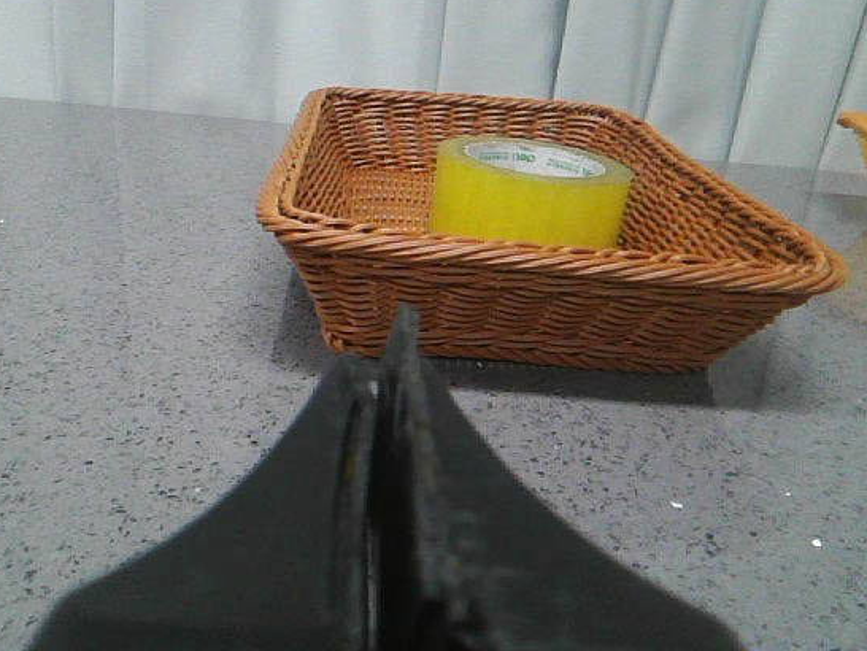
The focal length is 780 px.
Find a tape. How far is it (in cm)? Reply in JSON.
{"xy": [510, 189], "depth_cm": 40.2}
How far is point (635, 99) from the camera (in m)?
0.78
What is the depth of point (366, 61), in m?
0.76
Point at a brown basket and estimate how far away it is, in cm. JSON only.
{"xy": [709, 262], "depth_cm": 30.1}
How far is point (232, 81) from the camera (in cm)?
76.6
